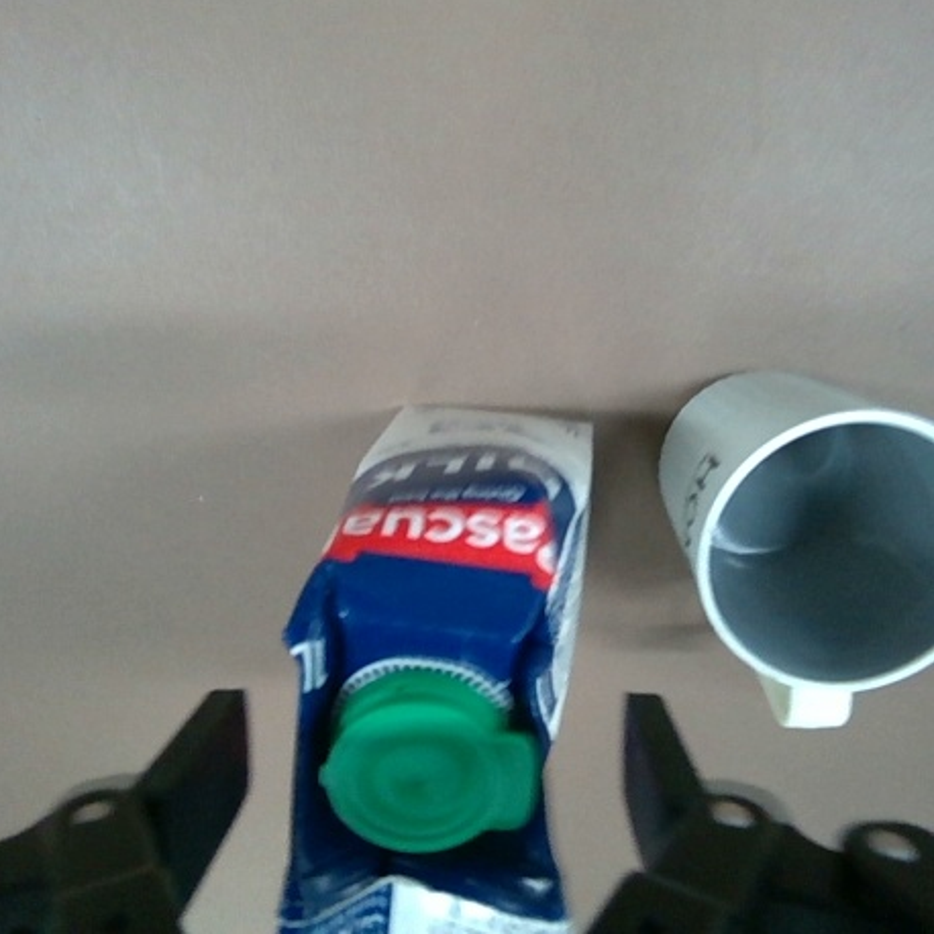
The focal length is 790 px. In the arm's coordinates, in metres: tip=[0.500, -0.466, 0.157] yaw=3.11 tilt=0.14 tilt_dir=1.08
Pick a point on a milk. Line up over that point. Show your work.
Milk: pixel (435, 692)
Going straight down, the gripper lands at: (434, 752)
Gap right in the picture ≈ 0.005 m
Gap up in the picture ≈ 0.031 m
Picture right, in the arm's axes = (cos(yaw), sin(yaw)) = (cos(3.11), sin(3.11)) = (-1.000, 0.032)
Picture up, in the arm's axes = (-sin(yaw), cos(yaw)) = (-0.032, -1.000)
Move = gap right * picture right + gap up * picture up = 0.005 * (-1.000, 0.032) + 0.031 * (-0.032, -1.000) = (-0.006, -0.031) m
New position = tip + move = (0.500, -0.466) + (-0.006, -0.031) = (0.494, -0.497) m
Distance to move = sqrt((-0.006)^2 + (-0.031)^2) = 0.032 m
Already lined up (within 0.02 m)? 0.032 >= 0.02, so no
